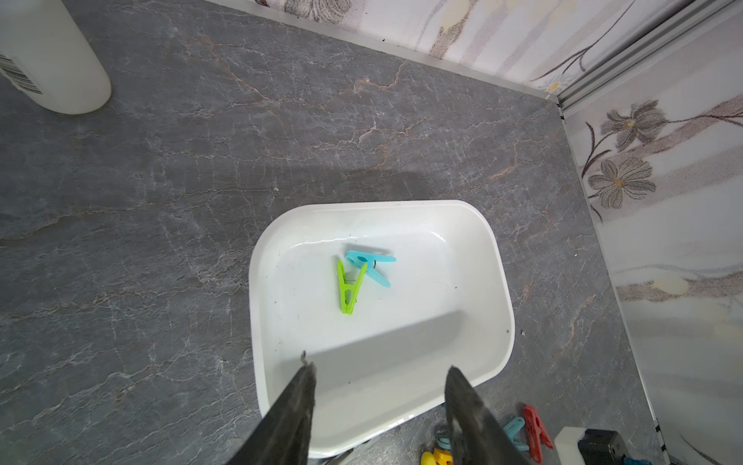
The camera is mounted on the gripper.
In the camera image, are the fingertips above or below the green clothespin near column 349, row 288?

below

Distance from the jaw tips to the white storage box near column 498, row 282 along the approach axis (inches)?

6.3

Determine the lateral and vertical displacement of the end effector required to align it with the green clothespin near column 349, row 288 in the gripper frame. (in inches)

left: 1.0, down: 2.8

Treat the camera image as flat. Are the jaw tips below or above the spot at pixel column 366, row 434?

above

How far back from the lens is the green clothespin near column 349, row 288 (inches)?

9.8

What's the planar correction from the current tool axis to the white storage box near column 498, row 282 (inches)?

right: 5.1, down: 3.2

